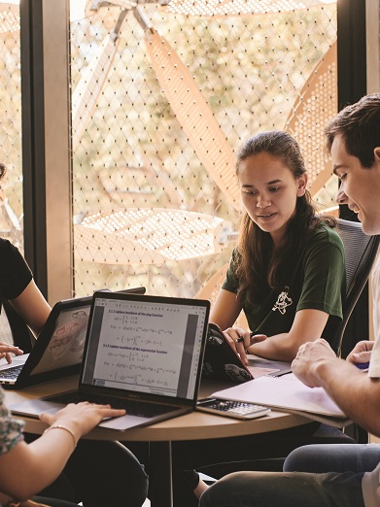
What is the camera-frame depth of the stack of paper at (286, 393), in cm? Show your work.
Edge pixels: (211, 396), (346, 417)
Real span across the view ≈ 30.6 cm
Span in pixels = √((346 - 211)² + (417 - 396)²) = 137 px
Focal length ≈ 800 px
Depth = focal length · real span / span in pixels = 800 · 30.6 / 137 = 178.7 cm
